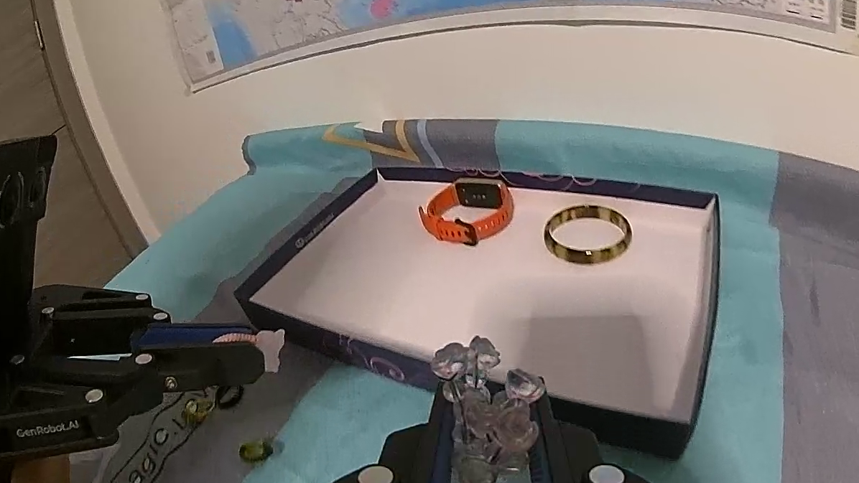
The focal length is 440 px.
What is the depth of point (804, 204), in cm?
28.7
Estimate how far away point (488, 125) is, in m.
0.402
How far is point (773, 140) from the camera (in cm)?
28.9
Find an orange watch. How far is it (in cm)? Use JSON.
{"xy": [474, 193], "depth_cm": 35.1}
